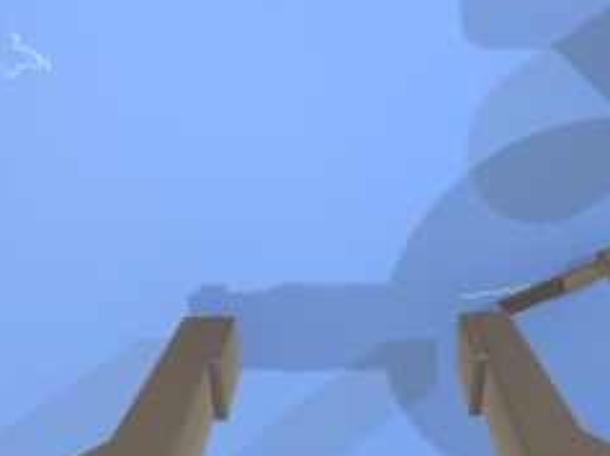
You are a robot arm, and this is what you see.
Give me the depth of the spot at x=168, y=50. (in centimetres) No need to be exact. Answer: 10 cm
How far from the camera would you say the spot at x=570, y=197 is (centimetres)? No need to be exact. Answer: 11 cm
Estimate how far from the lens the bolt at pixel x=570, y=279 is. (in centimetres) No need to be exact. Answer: 11 cm
